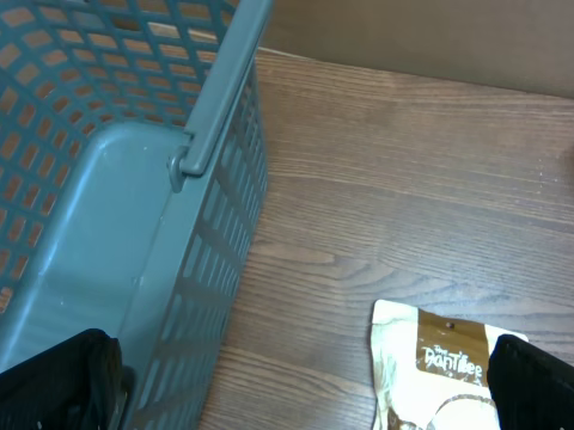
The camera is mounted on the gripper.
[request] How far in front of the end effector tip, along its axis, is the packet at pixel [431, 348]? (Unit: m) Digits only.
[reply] 0.205
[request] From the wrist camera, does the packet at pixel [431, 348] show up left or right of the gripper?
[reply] right
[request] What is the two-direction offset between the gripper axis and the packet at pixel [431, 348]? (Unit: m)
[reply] right by 0.126; down by 0.203
